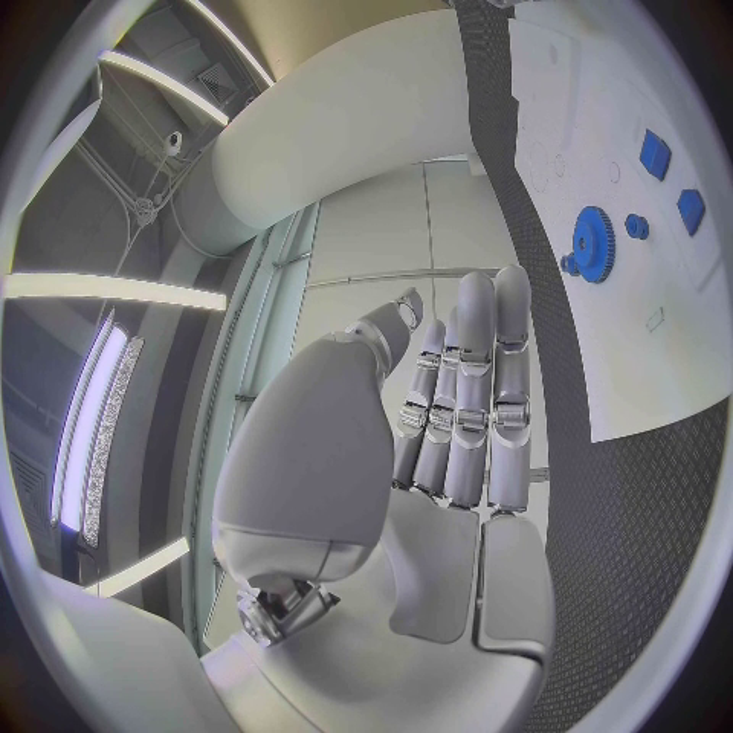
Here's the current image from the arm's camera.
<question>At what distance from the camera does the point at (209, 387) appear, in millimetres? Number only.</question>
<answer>1340</answer>
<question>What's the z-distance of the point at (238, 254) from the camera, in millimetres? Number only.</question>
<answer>1722</answer>
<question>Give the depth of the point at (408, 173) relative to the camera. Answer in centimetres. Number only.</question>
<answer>135.2</answer>
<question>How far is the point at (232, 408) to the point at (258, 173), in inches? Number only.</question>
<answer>58.8</answer>
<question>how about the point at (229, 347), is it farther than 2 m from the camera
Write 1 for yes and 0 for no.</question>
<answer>0</answer>
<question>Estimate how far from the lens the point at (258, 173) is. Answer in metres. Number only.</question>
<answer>1.060</answer>
